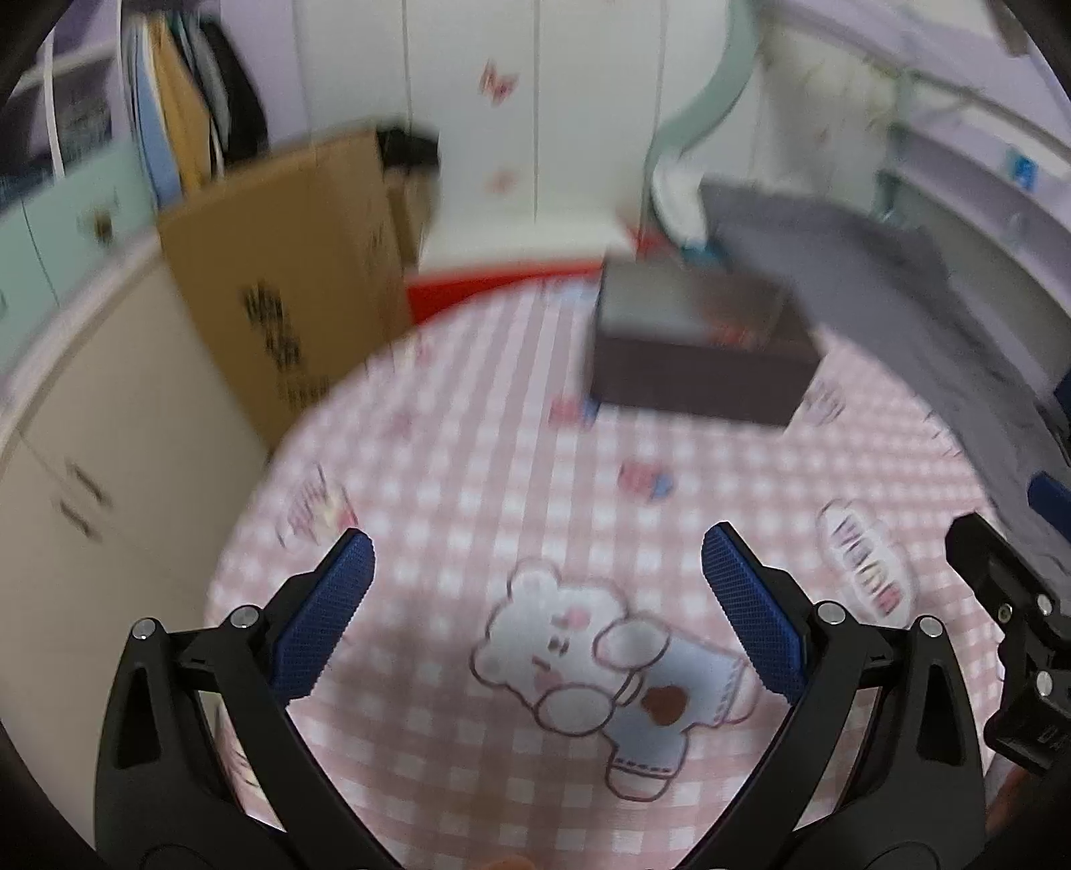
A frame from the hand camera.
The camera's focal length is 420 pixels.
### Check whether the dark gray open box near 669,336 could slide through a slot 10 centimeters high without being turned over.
Yes.

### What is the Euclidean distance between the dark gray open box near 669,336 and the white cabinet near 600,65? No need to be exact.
Roughly 127 centimeters.

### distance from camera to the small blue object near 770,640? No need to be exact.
Roughly 7 centimeters.

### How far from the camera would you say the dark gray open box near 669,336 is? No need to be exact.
Roughly 22 centimeters.

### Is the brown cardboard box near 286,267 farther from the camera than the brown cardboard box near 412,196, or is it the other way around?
The brown cardboard box near 412,196.

